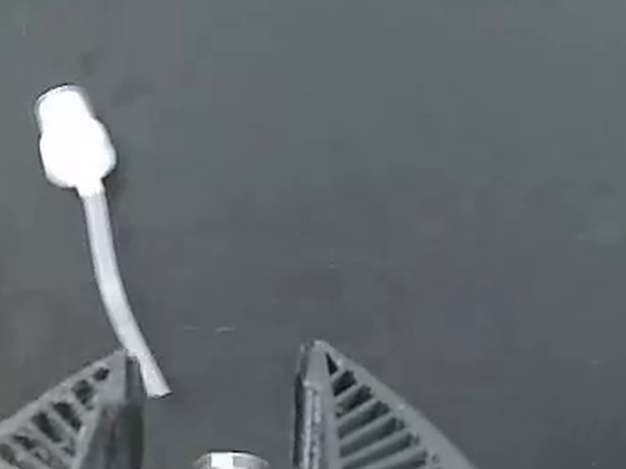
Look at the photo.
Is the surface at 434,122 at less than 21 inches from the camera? yes
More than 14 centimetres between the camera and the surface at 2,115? yes
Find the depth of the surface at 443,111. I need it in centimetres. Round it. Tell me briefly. The surface at 443,111 lies at roughly 30 centimetres from the camera.
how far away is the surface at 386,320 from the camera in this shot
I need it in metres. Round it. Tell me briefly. From where the picture was taken, the surface at 386,320 is about 0.25 metres away.
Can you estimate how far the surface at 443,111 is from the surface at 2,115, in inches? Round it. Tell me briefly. The 3D distance between the surface at 2,115 and the surface at 443,111 comes to 6 inches.
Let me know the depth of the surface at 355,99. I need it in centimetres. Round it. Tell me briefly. The estimated depth of the surface at 355,99 from the camera is 30 centimetres.
